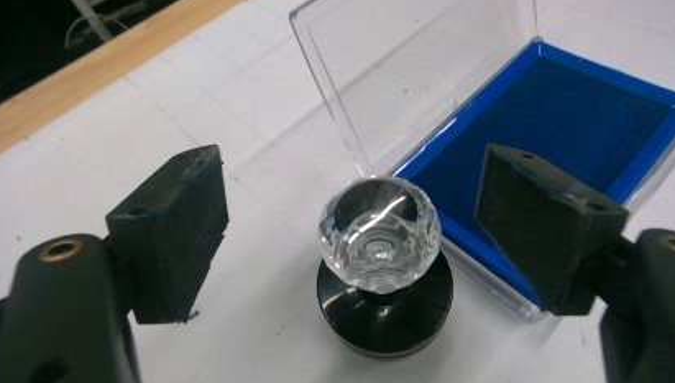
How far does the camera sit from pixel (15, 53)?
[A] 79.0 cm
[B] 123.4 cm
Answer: B
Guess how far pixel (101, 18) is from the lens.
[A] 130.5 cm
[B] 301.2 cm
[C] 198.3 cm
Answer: A
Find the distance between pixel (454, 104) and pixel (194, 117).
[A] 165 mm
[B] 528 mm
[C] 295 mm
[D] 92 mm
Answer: A
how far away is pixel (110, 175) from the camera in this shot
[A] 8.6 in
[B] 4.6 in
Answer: A
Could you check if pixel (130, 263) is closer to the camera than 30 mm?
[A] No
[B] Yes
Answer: A
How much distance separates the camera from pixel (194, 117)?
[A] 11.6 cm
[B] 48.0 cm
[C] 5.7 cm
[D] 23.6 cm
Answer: D
